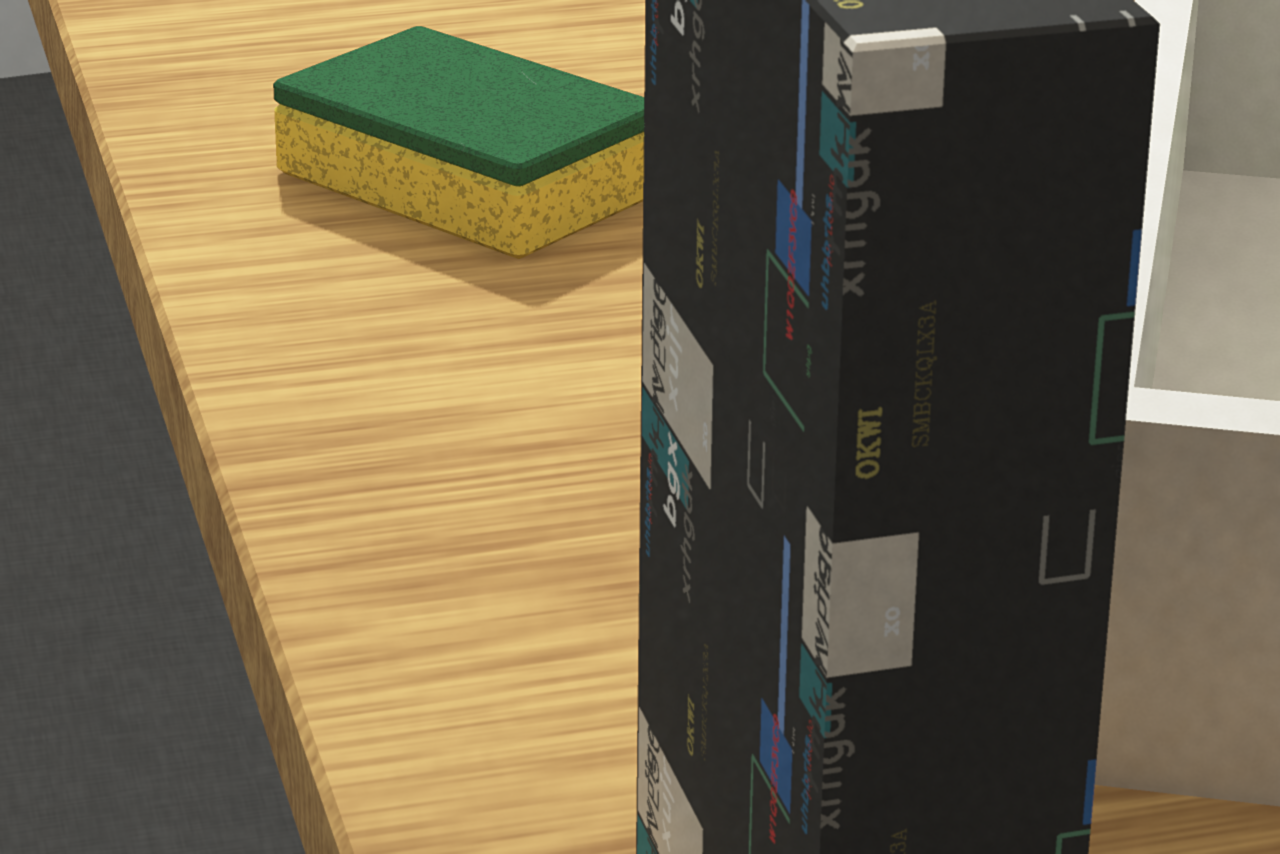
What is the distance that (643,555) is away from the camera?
0.54 metres

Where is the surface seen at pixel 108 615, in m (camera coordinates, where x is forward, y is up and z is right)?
(2.319, -0.132, -0.371)

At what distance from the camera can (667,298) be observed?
508 mm

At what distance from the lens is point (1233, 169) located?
2.797 feet

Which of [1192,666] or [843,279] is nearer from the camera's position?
[843,279]

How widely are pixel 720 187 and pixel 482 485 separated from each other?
9.56 inches

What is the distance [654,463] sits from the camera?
1.730 ft

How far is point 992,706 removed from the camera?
1.507 ft

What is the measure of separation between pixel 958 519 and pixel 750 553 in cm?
4.5

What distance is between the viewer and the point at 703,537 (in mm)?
504

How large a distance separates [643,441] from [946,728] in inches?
3.68

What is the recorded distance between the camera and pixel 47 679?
2243 mm

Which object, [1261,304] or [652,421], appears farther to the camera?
[1261,304]

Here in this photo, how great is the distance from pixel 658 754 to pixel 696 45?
13.0 centimetres

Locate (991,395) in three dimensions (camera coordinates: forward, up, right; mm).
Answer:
(436, 4, 46)

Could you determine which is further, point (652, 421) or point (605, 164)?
point (605, 164)

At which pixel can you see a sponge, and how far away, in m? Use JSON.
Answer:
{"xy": [463, 139], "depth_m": 0.810}

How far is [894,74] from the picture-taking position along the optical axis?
0.41 m
